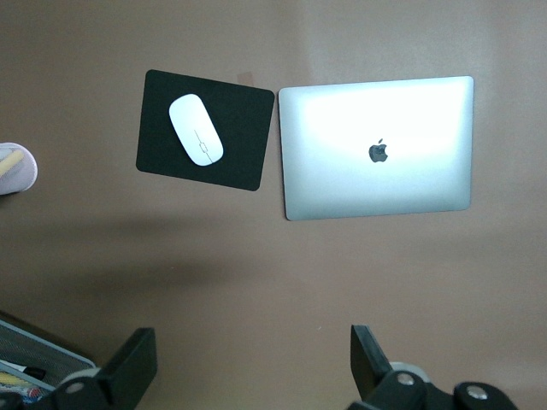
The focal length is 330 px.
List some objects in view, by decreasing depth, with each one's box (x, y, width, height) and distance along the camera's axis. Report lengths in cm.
- gray mesh desk organizer: [0, 320, 96, 74]; 56.5 cm
- silver laptop: [279, 76, 194, 144]; 52.8 cm
- black mouse pad: [136, 70, 138, 120]; 52.7 cm
- white computer mouse: [169, 94, 55, 73]; 50.8 cm

